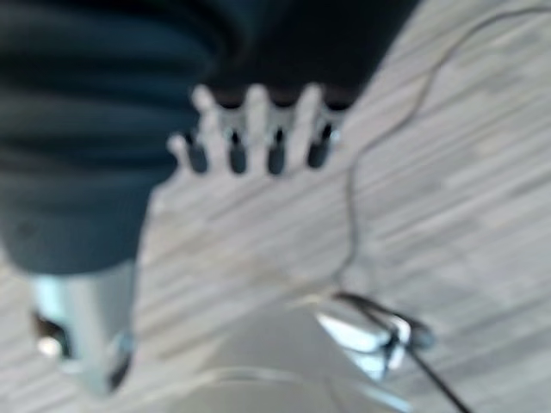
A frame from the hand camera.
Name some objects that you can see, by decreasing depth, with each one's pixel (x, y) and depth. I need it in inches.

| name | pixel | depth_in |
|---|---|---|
| shiny silver metal part | [232, 121] | 5.7 |
| shiny silver metal part | [281, 119] | 5.5 |
| shiny silver metal part | [325, 116] | 5.1 |
| shiny silver metal part | [83, 321] | 4.8 |

